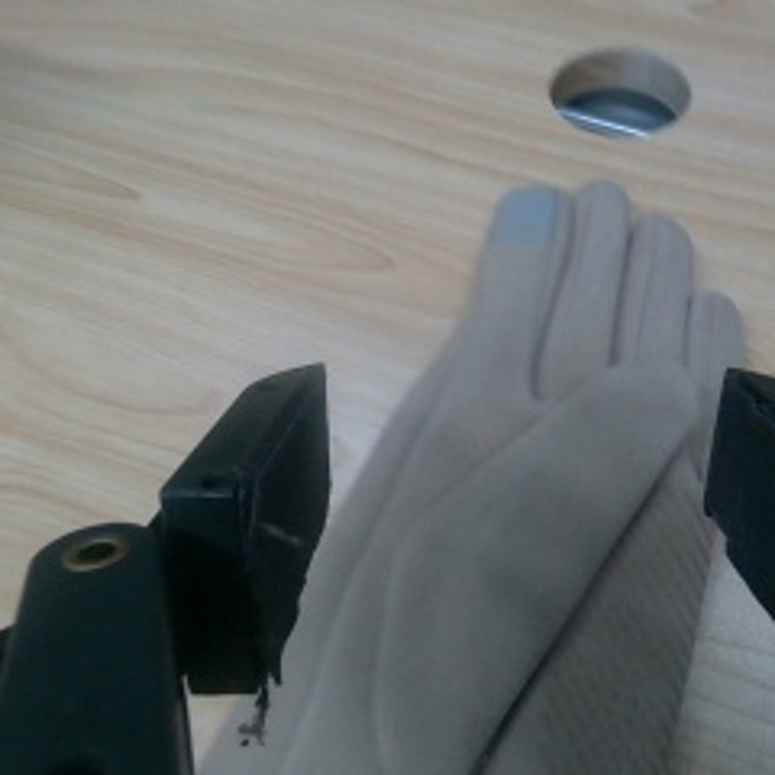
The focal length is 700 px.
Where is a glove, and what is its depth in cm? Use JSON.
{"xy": [492, 637], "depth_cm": 14.4}
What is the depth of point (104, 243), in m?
0.231
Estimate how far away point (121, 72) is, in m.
0.280
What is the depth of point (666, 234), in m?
0.207
